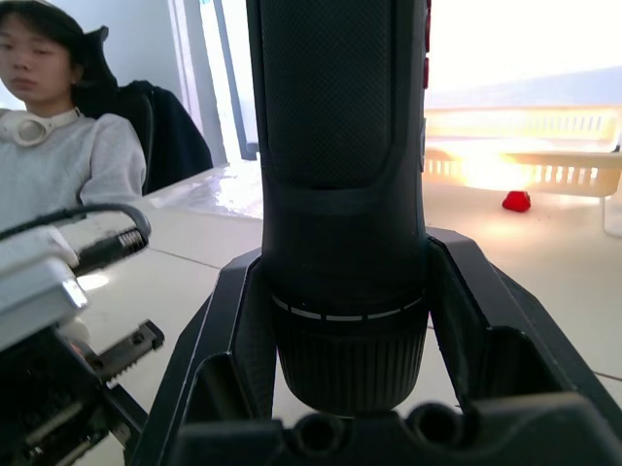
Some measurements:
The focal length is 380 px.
Pick the nearer of the spot at column 104, row 366 and the spot at column 268, row 307. -> The spot at column 268, row 307.
Could you tell me how far apart the spot at column 104, row 366 and the spot at column 302, row 46 really are? -> Approx. 14.4 cm.
Check whether the distance from the camera to the spot at column 292, row 214 exceeds 5 cm. Reply YES or NO. -> YES.
Along the viewing direction, how far away is the spot at column 399, row 260? -> Approx. 7.6 cm.
Looking at this photo, what's the depth of the spot at column 302, row 46? -> Approx. 6.4 cm.
Estimate how far from the lens the spot at column 450, row 281 is. -> Approx. 7.2 cm.
Is the spot at column 353, row 303 out past 6 cm from the camera? Reply YES or NO. -> YES.
